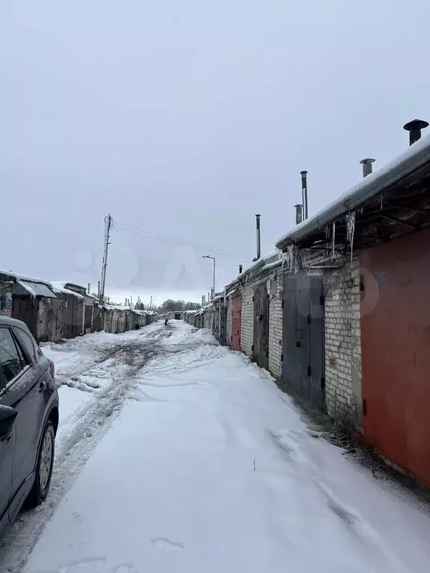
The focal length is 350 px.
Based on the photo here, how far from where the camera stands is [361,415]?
4.43 meters

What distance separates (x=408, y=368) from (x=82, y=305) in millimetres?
22945

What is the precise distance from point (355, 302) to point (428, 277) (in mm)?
1475

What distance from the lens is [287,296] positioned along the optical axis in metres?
7.64

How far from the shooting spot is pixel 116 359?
1267 cm

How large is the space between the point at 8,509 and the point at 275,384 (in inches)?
251

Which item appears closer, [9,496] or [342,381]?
[9,496]

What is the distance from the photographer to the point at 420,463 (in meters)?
3.28

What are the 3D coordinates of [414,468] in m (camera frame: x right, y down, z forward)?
(1.92, 1.76, 3.37)

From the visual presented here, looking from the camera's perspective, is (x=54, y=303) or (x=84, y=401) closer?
(x=84, y=401)

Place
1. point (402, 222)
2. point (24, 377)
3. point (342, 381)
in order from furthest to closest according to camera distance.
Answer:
1. point (342, 381)
2. point (402, 222)
3. point (24, 377)

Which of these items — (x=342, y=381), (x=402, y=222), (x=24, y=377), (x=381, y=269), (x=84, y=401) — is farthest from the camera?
(x=84, y=401)

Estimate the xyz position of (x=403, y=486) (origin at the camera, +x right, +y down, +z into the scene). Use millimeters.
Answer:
(1809, 1924, 3359)

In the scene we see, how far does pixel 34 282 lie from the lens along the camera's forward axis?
16172 millimetres

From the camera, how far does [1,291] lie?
13531 mm

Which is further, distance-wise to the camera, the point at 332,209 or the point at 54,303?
the point at 54,303

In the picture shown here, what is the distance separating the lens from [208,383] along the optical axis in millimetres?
7762

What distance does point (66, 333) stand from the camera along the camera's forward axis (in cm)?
2067

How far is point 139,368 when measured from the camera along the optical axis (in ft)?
34.4

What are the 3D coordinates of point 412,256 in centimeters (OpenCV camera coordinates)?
(195, -30, 346)

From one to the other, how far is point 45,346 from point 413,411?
15526mm

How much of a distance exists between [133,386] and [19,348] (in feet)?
16.4

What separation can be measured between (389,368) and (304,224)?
74.3 inches
